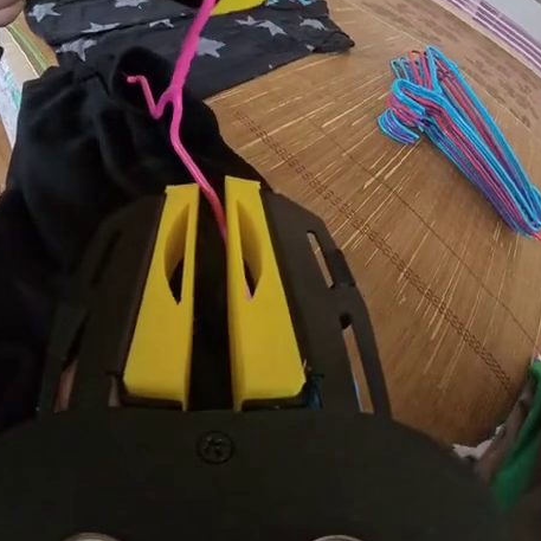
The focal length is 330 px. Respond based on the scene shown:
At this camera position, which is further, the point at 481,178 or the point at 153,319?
the point at 481,178

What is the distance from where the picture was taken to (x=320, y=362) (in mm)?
71

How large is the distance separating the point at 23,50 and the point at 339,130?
528 millimetres

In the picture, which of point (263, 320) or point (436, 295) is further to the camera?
point (436, 295)

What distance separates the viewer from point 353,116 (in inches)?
19.17

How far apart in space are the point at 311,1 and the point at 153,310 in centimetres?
97.7

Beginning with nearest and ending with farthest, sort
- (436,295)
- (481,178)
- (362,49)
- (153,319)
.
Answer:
(153,319) → (436,295) → (481,178) → (362,49)

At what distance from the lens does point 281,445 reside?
0.177 feet

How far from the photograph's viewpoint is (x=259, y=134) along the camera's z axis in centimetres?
40.0

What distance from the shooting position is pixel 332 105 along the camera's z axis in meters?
0.484

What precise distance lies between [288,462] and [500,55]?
183.8 cm

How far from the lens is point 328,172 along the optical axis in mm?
409

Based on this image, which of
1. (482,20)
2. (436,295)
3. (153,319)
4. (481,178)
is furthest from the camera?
(482,20)

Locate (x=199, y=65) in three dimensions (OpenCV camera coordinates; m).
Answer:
(-0.104, -0.312, 0.432)

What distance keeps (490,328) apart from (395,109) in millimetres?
337

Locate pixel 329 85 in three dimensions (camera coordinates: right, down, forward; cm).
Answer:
(11.3, -31.2, 51.2)

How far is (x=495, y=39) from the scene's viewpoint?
1243 mm

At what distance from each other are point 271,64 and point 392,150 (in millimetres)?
251

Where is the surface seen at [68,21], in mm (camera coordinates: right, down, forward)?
(-358, -432, 400)

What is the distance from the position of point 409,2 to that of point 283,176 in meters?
1.409

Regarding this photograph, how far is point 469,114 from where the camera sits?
1.800 feet

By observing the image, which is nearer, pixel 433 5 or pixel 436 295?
pixel 436 295

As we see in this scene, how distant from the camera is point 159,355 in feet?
0.221
